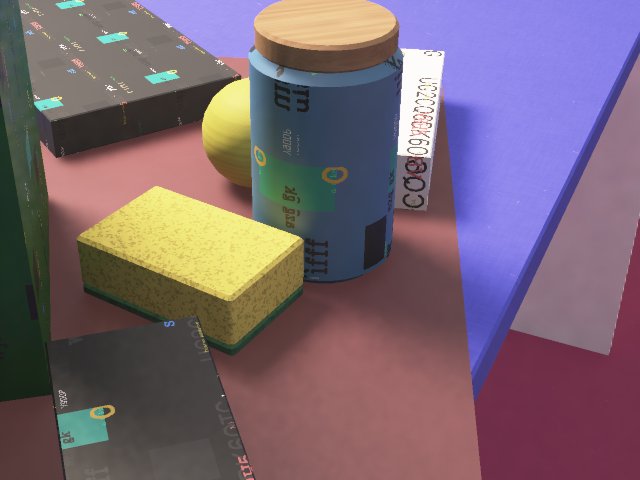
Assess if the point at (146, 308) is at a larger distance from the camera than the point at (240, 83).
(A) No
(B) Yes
(A) No
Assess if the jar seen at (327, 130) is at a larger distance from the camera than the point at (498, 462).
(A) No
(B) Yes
(A) No
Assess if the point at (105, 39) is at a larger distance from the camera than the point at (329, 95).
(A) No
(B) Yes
(B) Yes
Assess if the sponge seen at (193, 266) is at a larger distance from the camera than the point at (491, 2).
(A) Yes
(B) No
(B) No
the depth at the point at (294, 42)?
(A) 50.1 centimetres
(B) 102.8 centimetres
(A) 50.1 centimetres
